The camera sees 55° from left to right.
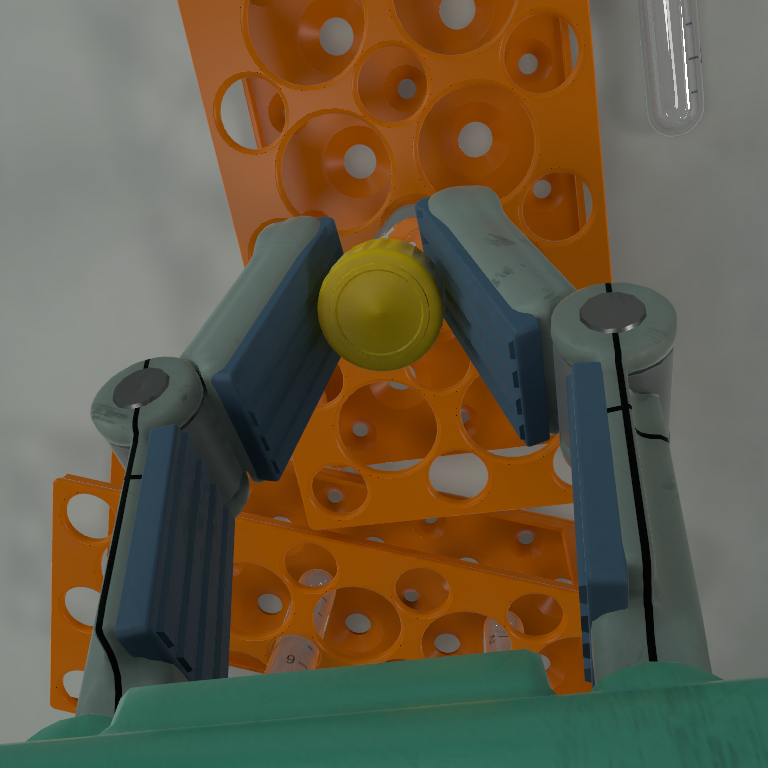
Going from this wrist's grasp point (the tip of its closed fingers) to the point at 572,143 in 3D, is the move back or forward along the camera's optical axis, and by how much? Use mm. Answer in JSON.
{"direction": "forward", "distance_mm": 53}

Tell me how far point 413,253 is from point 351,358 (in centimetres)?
1.9

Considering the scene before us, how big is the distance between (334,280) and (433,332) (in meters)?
0.017

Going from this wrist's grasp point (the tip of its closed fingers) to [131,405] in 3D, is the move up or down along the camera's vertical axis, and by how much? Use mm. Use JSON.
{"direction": "down", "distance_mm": 19}

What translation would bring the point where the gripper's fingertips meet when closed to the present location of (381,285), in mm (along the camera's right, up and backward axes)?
(-1, -1, 13)

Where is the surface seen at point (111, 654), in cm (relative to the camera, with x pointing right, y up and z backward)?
(-2.7, -2.7, -7.3)

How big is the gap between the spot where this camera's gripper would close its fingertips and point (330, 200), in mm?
115

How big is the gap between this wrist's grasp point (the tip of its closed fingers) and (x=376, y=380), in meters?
0.083

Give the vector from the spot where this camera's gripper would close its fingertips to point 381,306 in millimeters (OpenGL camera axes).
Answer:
(-1, -4, 12)

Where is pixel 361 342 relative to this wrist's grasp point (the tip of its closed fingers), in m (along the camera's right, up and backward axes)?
(-0.004, -0.010, 0.010)

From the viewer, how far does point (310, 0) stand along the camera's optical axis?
0.697ft

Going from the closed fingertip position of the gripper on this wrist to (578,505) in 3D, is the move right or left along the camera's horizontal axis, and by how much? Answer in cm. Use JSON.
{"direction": "right", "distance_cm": 1.9}

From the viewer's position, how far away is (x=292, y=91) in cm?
18.2

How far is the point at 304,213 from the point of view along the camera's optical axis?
23.5 cm

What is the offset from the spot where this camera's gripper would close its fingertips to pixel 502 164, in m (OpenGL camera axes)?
(0.035, 0.050, -0.096)

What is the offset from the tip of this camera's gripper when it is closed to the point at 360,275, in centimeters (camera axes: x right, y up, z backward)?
(-0.4, 0.0, 1.3)

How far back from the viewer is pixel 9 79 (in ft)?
0.769

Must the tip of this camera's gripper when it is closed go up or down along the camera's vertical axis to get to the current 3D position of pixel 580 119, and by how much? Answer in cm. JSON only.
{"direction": "up", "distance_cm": 4.8}

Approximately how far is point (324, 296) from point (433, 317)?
0.057 feet

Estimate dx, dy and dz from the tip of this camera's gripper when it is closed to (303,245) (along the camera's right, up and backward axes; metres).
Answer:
(-0.014, 0.006, 0.006)
